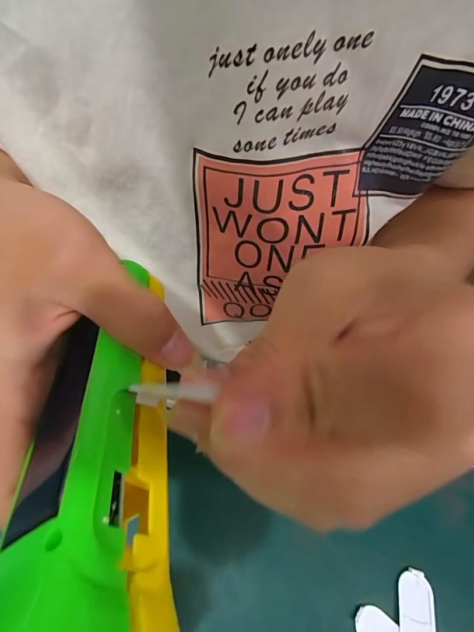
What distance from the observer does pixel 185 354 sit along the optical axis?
0.13 metres

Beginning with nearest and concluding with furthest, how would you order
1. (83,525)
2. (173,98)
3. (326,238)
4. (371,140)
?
(83,525) → (173,98) → (371,140) → (326,238)

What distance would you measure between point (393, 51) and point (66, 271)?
15.3 cm

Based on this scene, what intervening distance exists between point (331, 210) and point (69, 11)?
146 mm

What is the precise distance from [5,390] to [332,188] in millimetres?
173

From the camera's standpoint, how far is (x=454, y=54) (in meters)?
0.15

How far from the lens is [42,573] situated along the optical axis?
7.3 centimetres

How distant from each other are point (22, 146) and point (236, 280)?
0.469 ft

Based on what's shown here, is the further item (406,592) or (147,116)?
(406,592)

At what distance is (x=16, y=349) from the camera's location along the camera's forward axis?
11.0cm

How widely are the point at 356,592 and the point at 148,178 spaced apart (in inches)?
10.44

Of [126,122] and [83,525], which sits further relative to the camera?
[126,122]

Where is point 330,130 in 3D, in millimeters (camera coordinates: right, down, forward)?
(42, -86, 170)

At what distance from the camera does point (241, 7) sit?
0.433 feet

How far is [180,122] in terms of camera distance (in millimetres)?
165

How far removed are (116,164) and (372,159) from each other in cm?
13.3

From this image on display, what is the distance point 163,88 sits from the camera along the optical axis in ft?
0.50

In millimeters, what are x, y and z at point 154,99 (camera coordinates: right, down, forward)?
(-38, -97, 157)

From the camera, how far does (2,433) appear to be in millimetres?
107

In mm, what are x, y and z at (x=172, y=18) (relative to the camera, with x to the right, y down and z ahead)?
(-25, -115, 136)

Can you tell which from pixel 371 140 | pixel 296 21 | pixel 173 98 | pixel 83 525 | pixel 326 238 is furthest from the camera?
pixel 326 238

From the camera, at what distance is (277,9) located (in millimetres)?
133
